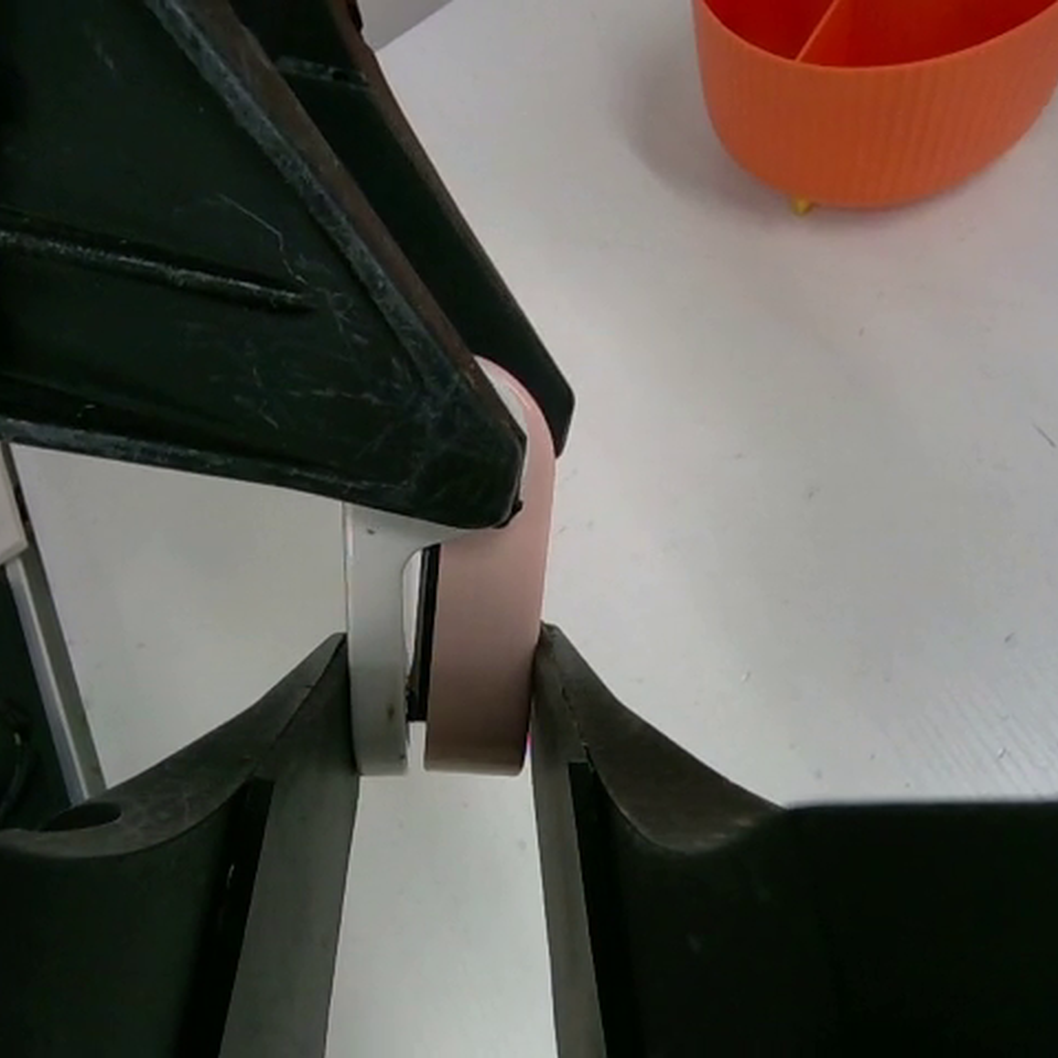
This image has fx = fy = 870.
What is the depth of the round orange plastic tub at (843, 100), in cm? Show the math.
Physical span ≈ 12.5 cm
Edges: (708, 103), (1045, 103)
Span in pixels = 1045 - 708 = 337 px
Distance from the camera = focal length · physical span / span in pixels = 870 · 12.5 / 337 = 32.3 cm
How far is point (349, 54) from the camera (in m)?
0.137
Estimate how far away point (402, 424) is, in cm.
11.2
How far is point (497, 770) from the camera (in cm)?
13.6
